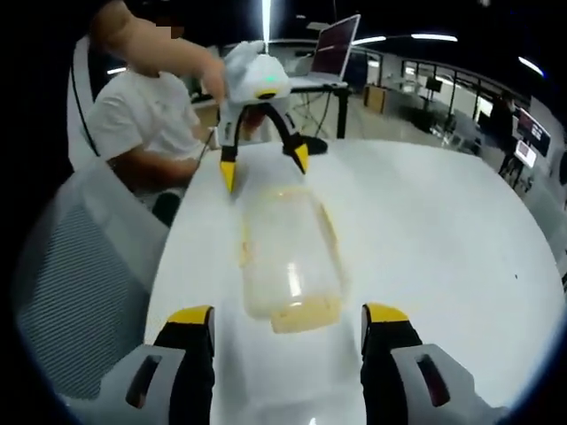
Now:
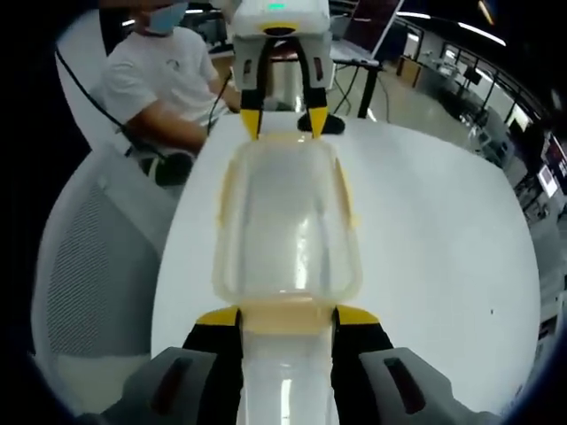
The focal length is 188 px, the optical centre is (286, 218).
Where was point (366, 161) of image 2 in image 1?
[354, 172]
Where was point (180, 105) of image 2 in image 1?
[166, 146]
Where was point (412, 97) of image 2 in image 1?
[382, 123]
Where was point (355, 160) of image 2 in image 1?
[344, 173]
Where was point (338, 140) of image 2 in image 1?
[323, 159]
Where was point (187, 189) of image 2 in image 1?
[177, 218]
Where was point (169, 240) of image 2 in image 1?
[161, 267]
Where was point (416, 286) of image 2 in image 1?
[436, 272]
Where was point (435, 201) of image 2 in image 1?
[428, 195]
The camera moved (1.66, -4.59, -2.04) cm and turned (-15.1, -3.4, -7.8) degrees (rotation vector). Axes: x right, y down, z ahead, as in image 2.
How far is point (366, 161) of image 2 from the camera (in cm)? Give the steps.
Same point in image 1: (354, 172)
Lens distortion: too large to triangulate
Estimated depth ≈ 32.1 cm
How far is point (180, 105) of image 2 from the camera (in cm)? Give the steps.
Same point in image 1: (166, 146)
Lens distortion: too large to triangulate
Estimated depth ≈ 48.5 cm
